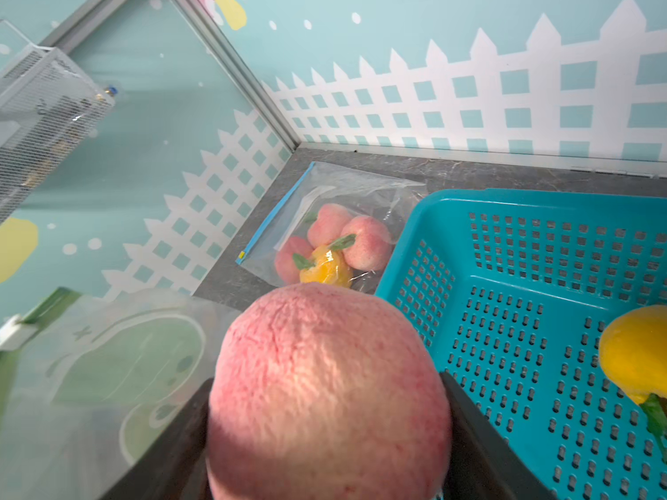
Q1. Which side of the frame, left or right, holds the yellow fruit @ (666,353)?
A: left
B: right
A1. B

Q2. To move the yellow fruit @ (666,353) toward the middle of the image, do I slide it right or left?
A: left
B: right
A2. A

Q3. Which vertical rule-of-thirds line is the basket @ (515,270) nearer to: right or left?
A: right
B: left
A3. A

Q4. Suppose a robot drags the basket @ (515,270) a little to the right. Relative to the image, is that toward the centre or away from the centre?
A: away from the centre
B: toward the centre
A4. A

Q5. Printing this photo line by line beginning at the top, would the red peach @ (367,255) start printing later than the yellow fruit @ (666,353)?
A: yes
B: no
A5. B

Q6. Is the gripper's right side, from the camera's view, the side facing the red peach?
A: no
B: yes
A6. B

